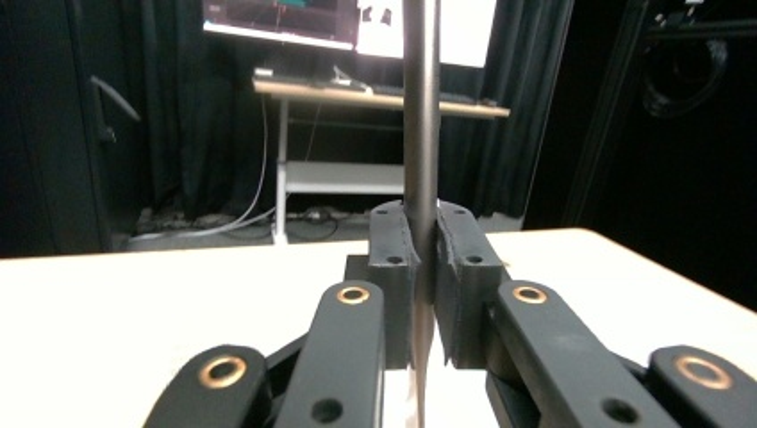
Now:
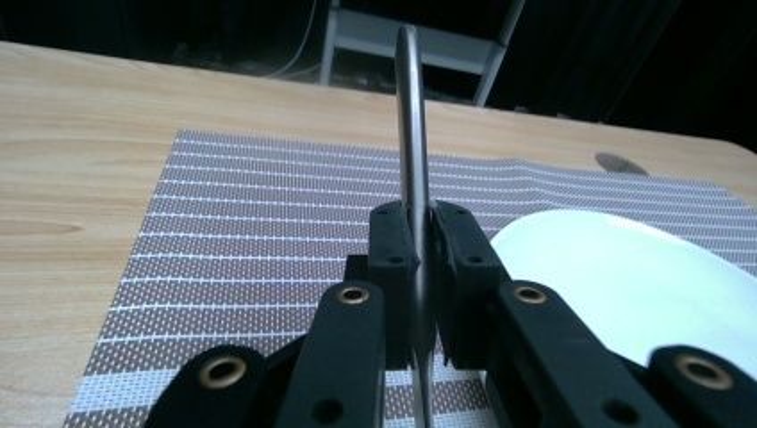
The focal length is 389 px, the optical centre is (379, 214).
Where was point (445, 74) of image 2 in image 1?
[387, 197]
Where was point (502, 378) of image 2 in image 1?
on the gripper
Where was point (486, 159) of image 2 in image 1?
hidden
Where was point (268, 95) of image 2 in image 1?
[237, 261]
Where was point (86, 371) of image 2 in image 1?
out of view
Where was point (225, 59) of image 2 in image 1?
[188, 217]
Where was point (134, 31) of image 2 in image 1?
[107, 209]
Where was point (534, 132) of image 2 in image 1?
hidden
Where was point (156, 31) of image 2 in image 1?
[124, 204]
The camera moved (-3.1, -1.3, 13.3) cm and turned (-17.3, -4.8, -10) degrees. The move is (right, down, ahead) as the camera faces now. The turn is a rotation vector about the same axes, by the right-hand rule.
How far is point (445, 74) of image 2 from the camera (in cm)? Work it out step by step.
In image 1: (387, 197)
Lens distortion: small
Without the rotation = (387, 197) rotated by (17.3, 4.8, 10) degrees = (435, 79)
Parallax in x = 435 - 445 = -10 px
Pixels from centre = 435 - 379 = 56 px
Depth = (focal length · move right - pixels from centre · move ahead) / parallax = (389 · (-3.1) - 56 · 13.3) / (-10) = (-1205.9 - 744.8) / (-10) = -1950.7 / (-10) = 195.1 cm
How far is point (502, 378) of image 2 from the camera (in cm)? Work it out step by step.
In image 1: it moves with the camera, so can't triangulate
Depth ≈ 7.1 cm
